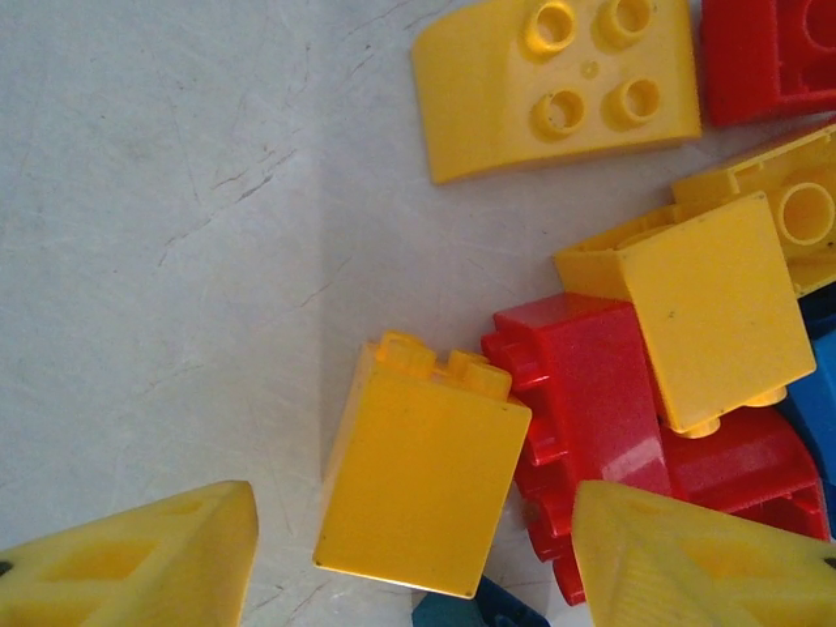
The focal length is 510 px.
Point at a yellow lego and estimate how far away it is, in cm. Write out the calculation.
Location: (431, 434)
Endpoints: (388, 581), (455, 351)
Size in the image = √((455 - 388)² + (581 - 351)²) = 240 px
Physical size ≈ 4.5 cm
Distance from the camera = focal length × physical size / size in the image = 510 × 4.5 / 240 = 9.6 cm
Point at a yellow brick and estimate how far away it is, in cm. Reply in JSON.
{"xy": [700, 271], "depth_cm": 9.6}
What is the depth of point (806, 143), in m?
0.11
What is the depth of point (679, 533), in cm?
7.0
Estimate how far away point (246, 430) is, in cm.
12.0
